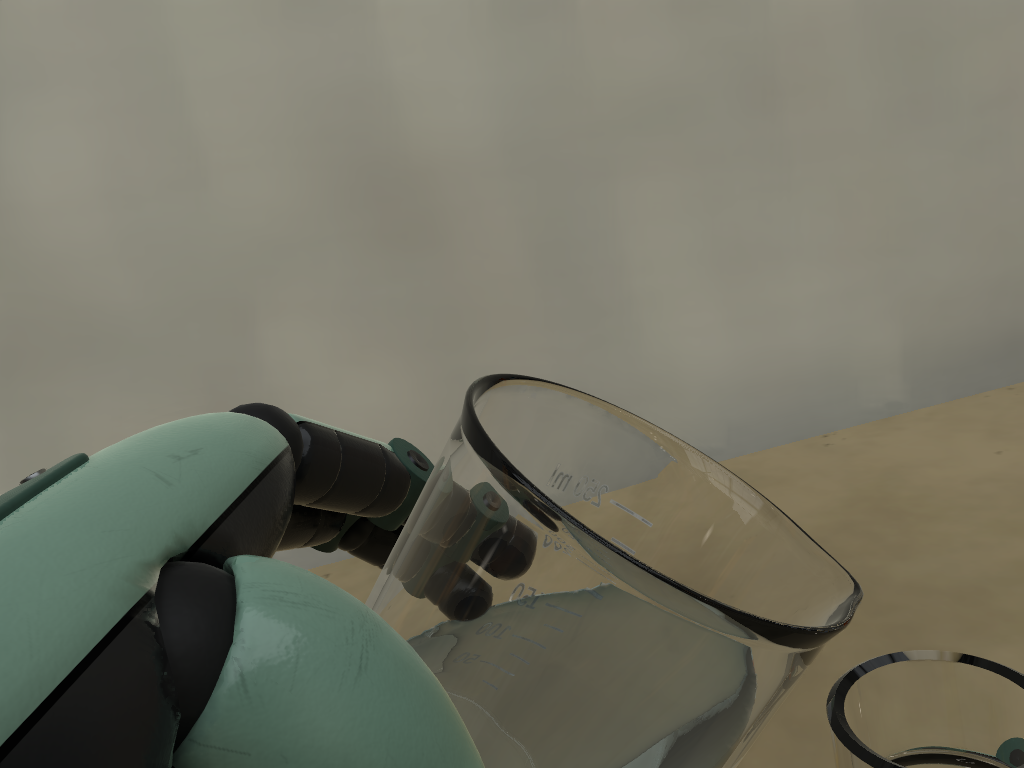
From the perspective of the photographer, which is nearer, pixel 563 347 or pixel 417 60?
pixel 417 60

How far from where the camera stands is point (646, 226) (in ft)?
2.173

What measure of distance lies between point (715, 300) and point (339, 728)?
0.648 metres

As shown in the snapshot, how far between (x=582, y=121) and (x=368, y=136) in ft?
0.576

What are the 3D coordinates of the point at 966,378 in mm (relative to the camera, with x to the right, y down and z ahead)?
(424, -5, 722)

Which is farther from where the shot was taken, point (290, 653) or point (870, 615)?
point (870, 615)

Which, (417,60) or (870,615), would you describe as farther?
(417,60)

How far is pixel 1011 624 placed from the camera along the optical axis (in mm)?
364

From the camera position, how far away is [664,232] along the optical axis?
26.19 inches

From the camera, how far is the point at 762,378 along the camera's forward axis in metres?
0.699

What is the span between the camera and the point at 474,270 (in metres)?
0.653

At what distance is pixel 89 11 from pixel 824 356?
0.666 meters

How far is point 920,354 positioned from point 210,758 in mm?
762

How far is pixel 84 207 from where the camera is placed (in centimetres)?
61.0

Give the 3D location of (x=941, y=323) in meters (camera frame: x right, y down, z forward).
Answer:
(0.393, -0.055, 0.709)

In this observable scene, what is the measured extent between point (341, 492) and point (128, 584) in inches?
2.50

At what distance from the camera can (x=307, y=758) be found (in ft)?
0.230

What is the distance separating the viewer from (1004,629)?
0.362 meters

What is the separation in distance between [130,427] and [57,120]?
24.6 centimetres

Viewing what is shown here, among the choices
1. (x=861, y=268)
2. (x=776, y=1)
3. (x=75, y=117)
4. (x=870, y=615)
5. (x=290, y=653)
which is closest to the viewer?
(x=290, y=653)

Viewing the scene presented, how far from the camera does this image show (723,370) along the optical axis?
2.276 ft

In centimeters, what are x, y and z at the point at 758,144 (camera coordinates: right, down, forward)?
(21.0, -20.4, 66.0)

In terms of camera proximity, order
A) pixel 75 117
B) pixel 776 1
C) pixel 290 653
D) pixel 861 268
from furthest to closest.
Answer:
1. pixel 861 268
2. pixel 776 1
3. pixel 75 117
4. pixel 290 653
